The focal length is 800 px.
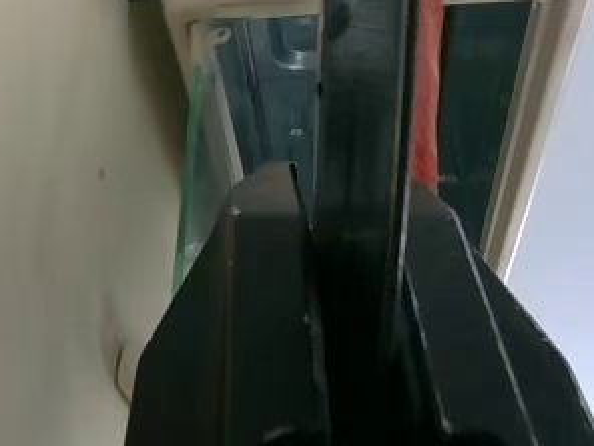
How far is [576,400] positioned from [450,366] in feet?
0.035

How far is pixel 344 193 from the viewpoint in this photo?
0.064 m

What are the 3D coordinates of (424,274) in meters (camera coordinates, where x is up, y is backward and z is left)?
(-0.004, -0.069, -0.011)

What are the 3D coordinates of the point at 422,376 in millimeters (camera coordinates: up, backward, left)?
(-11, -61, -9)

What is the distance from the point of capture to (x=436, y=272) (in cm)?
6.9

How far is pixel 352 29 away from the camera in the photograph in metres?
0.061

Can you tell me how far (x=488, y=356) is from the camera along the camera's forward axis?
63mm

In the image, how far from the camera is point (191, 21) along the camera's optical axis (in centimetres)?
26.8

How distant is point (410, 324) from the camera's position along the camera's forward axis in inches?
2.54

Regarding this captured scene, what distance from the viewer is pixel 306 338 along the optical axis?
2.42 inches

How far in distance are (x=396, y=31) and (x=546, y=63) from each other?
0.851 ft

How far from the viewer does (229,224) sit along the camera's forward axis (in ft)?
0.237

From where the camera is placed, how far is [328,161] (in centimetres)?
6.5

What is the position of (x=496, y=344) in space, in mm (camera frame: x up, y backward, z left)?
(-9, -64, -16)
